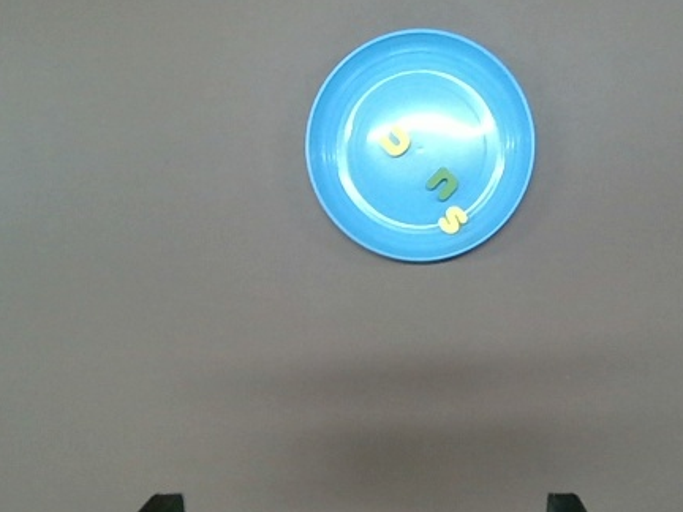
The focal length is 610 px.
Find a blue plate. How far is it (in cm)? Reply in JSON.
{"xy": [421, 133], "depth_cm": 54.4}
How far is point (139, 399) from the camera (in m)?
0.59
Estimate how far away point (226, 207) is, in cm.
56.4
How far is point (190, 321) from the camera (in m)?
0.58
